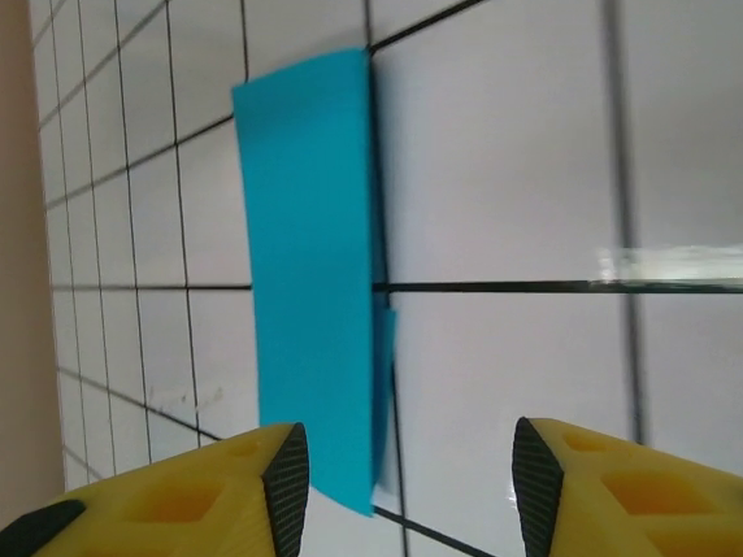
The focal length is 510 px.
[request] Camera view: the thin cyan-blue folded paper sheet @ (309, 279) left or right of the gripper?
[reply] Left
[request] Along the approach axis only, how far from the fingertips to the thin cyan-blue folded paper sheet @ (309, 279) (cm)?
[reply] 14.3 cm
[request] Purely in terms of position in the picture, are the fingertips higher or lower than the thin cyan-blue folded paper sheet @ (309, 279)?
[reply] Lower
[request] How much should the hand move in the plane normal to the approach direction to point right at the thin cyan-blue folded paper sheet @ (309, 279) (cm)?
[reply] Left by 4.5 cm; down by 4.4 cm
